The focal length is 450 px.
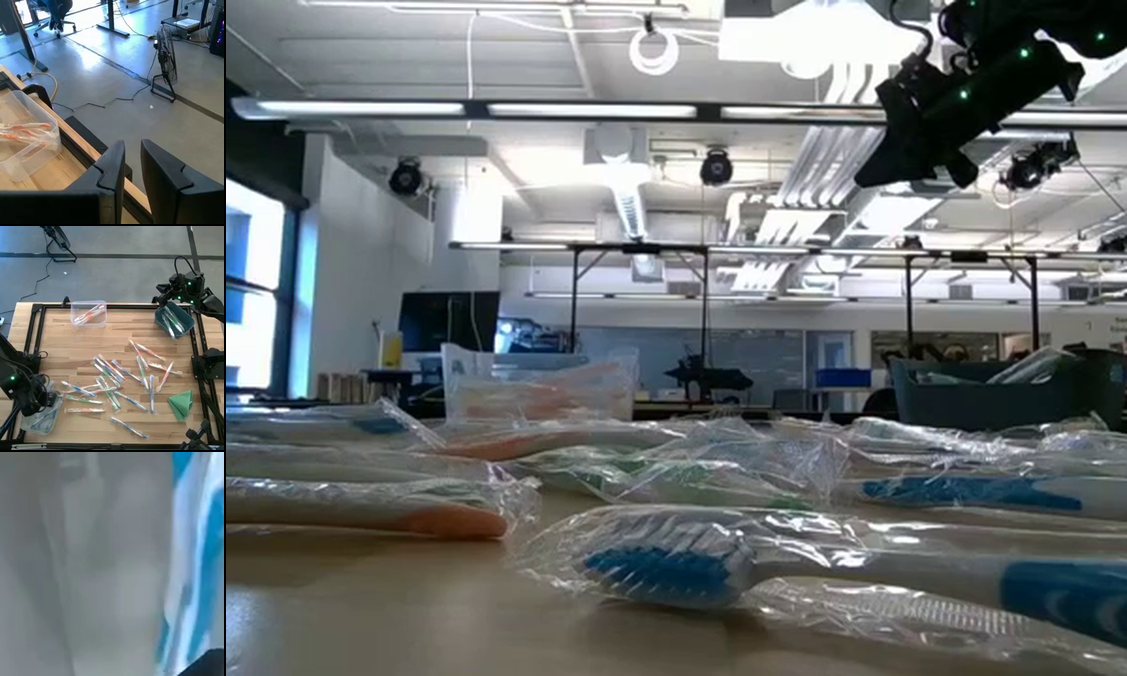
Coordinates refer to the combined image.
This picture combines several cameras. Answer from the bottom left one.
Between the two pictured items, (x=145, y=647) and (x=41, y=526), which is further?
(x=145, y=647)

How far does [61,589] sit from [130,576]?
0.100 feet

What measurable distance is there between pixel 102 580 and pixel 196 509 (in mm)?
100

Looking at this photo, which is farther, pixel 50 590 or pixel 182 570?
pixel 50 590

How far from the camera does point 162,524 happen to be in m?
0.198

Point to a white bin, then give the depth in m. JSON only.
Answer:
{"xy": [2, 616], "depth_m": 0.154}

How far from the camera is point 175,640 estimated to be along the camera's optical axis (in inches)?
5.94

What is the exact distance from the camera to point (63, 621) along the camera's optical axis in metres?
0.221

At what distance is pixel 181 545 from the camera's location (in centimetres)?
12.7

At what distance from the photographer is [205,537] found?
11.9 cm

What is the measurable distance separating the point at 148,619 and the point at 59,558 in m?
0.049

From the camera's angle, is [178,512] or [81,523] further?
[81,523]

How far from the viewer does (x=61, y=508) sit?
19.8 centimetres

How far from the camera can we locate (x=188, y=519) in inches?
4.75

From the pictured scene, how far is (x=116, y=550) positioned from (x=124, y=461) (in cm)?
3.9

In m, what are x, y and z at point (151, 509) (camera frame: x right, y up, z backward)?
(0.017, 0.023, -0.196)

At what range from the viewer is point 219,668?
0.087m

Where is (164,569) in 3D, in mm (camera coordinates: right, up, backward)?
(24, -2, -207)
